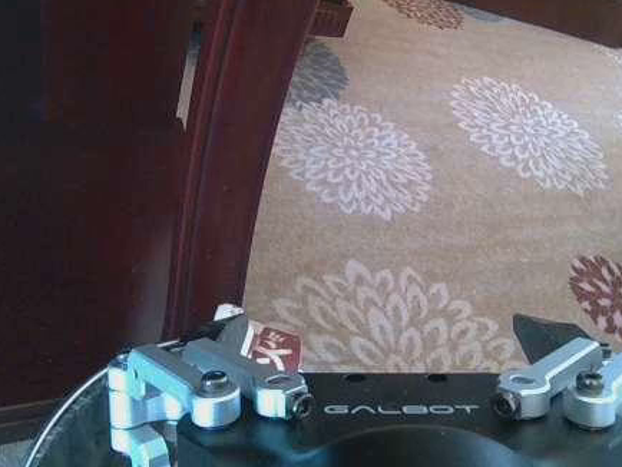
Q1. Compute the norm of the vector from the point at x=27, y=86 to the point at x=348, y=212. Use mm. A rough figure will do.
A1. 517 mm

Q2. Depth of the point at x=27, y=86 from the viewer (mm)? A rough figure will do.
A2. 770 mm

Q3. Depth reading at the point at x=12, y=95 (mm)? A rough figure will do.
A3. 774 mm

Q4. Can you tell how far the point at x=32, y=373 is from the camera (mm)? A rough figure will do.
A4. 598 mm

